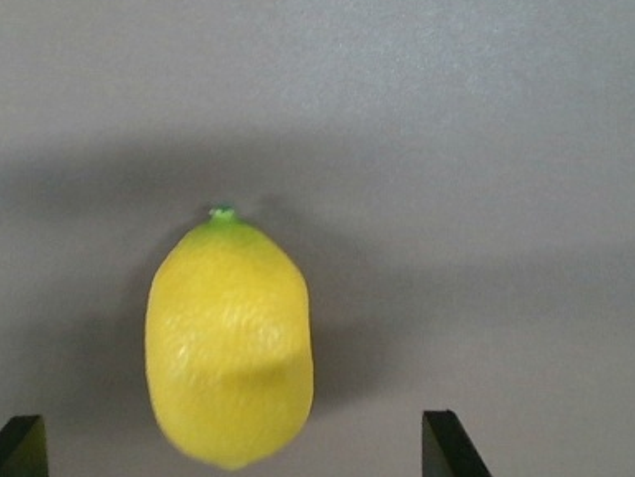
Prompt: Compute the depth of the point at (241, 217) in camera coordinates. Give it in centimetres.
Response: 25.3 centimetres

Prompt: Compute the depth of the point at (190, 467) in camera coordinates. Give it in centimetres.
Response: 27.4 centimetres

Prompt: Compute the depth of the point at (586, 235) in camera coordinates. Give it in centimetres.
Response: 25.9 centimetres

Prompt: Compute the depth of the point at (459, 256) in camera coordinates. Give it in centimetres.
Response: 25.9 centimetres

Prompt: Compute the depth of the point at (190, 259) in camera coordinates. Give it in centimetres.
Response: 21.4 centimetres

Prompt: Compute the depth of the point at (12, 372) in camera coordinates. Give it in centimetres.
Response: 26.2 centimetres

